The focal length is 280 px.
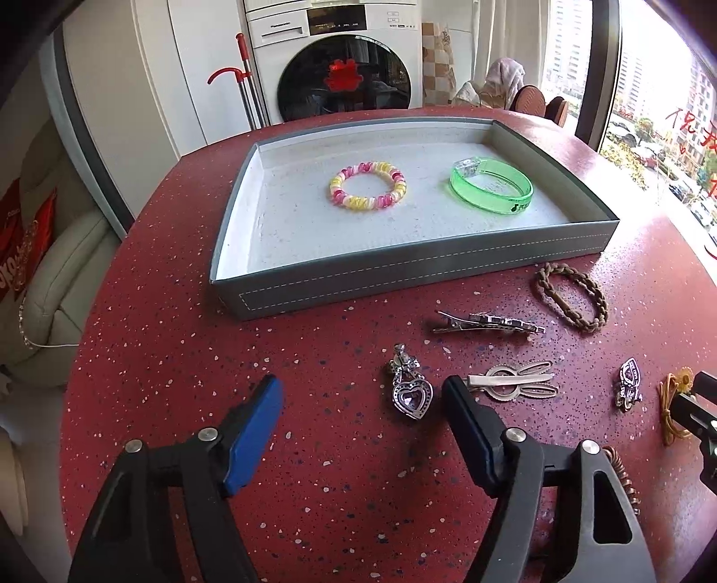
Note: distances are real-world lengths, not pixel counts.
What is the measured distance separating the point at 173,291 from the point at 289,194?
13.0 centimetres

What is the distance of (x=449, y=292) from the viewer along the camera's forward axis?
0.155m

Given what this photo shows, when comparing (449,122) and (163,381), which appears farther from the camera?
(449,122)

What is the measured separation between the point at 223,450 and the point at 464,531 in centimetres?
10.1

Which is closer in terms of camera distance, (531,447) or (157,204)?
(531,447)

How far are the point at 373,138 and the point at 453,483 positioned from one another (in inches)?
12.30

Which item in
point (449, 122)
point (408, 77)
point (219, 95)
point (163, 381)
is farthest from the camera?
point (408, 77)

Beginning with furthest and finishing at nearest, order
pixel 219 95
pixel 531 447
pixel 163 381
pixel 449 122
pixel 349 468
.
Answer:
pixel 219 95 → pixel 449 122 → pixel 163 381 → pixel 349 468 → pixel 531 447

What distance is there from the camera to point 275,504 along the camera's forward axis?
0.096 metres

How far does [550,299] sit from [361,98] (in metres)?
1.017

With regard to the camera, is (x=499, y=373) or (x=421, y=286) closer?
(x=499, y=373)

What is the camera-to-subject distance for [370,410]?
121 mm

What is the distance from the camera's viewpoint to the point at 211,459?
0.062m

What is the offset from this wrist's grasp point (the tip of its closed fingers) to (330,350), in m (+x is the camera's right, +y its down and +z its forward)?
(-0.015, -0.012, 0.010)

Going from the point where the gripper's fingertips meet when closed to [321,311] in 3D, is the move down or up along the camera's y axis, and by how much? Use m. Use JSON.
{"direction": "up", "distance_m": 0.032}

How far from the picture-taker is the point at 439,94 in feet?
2.869

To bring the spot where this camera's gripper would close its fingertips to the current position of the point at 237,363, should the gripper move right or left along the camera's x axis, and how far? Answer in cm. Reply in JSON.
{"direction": "left", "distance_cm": 6.8}

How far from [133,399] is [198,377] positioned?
0.197ft

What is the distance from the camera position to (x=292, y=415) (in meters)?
0.121

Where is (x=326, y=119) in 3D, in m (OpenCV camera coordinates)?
(-0.055, -0.300, 0.367)

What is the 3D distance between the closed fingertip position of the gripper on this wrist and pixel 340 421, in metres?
0.023

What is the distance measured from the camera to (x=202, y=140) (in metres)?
0.775

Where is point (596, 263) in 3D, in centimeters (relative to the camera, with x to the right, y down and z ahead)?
(18.8, -3.4, 16.0)

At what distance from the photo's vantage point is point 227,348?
145mm

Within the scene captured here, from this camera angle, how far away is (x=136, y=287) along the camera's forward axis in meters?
0.189

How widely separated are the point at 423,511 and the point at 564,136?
58.9 centimetres

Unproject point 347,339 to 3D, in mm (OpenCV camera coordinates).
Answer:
(-7, 17, 143)
